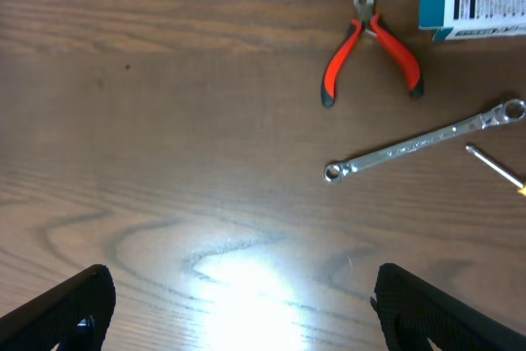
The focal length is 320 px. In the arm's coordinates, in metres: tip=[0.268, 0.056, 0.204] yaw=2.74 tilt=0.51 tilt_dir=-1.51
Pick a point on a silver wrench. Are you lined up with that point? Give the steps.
Silver wrench: pixel (422, 142)
Where the gripper would land: (293, 216)
Error right in the picture ≈ 0.112 m
Error up in the picture ≈ 0.068 m
Picture right, in the arm's axes = (cos(yaw), sin(yaw)) = (cos(2.74), sin(2.74)) = (-0.920, 0.391)
Picture up, in the arm's axes = (-sin(yaw), cos(yaw)) = (-0.391, -0.920)
Move = error right × picture right + error up × picture up = 0.112 × (-0.920, 0.391) + 0.068 × (-0.391, -0.920) = (-0.130, -0.019) m
Target = tip + move = (0.268, 0.056) + (-0.130, -0.019) = (0.138, 0.037) m
Length of the move = √((-0.130)² + (-0.019)²) = 0.131 m
Lined up (within 0.02 m)? 0.131 ≥ 0.02, so no
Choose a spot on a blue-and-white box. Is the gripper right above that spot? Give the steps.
Blue-and-white box: pixel (485, 15)
Where the gripper would land: (293, 216)
Error right in the picture ≈ 0.150 m
Error up in the picture ≈ 0.165 m
Picture right, in the arm's axes = (cos(yaw), sin(yaw)) = (cos(2.74), sin(2.74)) = (-0.920, 0.391)
Picture up, in the arm's axes = (-sin(yaw), cos(yaw)) = (-0.391, -0.920)
Move = error right × picture right + error up × picture up = 0.150 × (-0.920, 0.391) + 0.165 × (-0.391, -0.920) = (-0.203, -0.093) m
Target = tip + move = (0.268, 0.056) + (-0.203, -0.093) = (0.065, -0.037) m
Length of the move = √((-0.203)² + (-0.093)²) = 0.223 m
Lined up (within 0.02 m)? 0.223 ≥ 0.02, so no
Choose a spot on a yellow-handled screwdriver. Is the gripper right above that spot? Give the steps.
Yellow-handled screwdriver: pixel (514, 180)
Where the gripper would land: (293, 216)
Error right in the picture ≈ 0.181 m
Error up in the picture ≈ 0.036 m
Picture right, in the arm's axes = (cos(yaw), sin(yaw)) = (cos(2.74), sin(2.74)) = (-0.920, 0.391)
Picture up, in the arm's axes = (-sin(yaw), cos(yaw)) = (-0.391, -0.920)
Move = error right × picture right + error up × picture up = 0.181 × (-0.920, 0.391) + 0.036 × (-0.391, -0.920) = (-0.181, 0.038) m
Target = tip + move = (0.268, 0.056) + (-0.181, 0.038) = (0.087, 0.094) m
Length of the move = √((-0.181)² + 0.038²) = 0.185 m
Lined up (within 0.02 m)? 0.185 ≥ 0.02, so no
